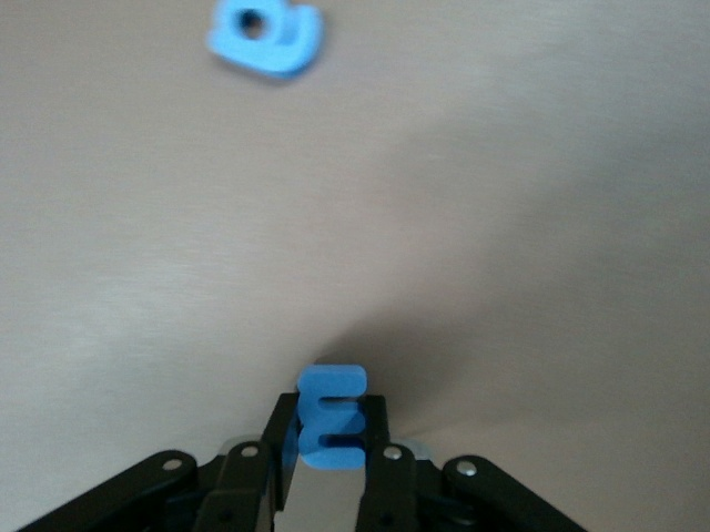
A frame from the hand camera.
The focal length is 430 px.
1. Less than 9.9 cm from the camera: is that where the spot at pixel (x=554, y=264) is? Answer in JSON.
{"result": false}
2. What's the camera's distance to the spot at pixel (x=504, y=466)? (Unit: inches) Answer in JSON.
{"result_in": 6.2}
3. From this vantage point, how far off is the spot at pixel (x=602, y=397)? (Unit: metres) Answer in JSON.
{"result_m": 0.151}
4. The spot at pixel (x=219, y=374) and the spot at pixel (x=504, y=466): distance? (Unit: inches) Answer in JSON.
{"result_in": 4.4}
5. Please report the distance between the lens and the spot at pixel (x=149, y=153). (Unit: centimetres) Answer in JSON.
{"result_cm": 15.3}
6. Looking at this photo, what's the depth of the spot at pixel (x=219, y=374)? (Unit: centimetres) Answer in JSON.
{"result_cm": 16.2}
